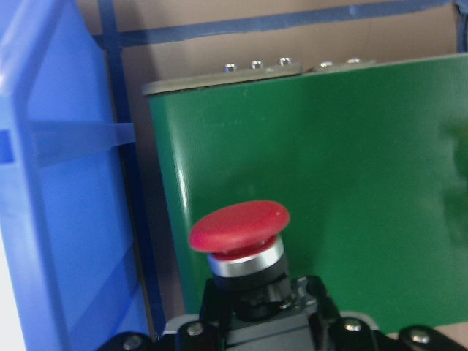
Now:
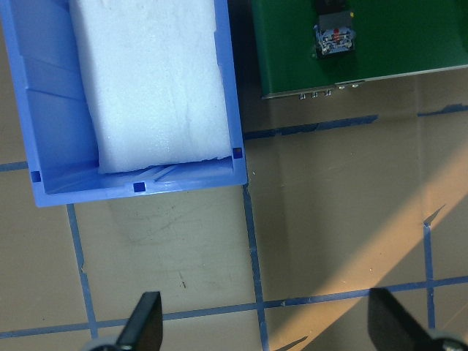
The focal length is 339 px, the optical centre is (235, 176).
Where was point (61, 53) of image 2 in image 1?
out of view
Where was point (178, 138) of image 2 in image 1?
out of view
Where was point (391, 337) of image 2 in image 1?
on the gripper
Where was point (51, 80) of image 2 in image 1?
out of view
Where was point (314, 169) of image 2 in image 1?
out of view
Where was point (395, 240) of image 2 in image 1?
out of view
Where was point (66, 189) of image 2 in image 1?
out of view
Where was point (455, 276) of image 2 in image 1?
out of view
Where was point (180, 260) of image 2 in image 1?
out of view
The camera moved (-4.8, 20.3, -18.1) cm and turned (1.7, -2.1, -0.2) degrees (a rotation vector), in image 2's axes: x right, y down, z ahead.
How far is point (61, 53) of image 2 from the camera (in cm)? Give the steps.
In image 1: out of view, so can't triangulate
Depth: about 37.4 cm
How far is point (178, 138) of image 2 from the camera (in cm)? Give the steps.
In image 1: out of view, so can't triangulate
Depth: about 40.9 cm
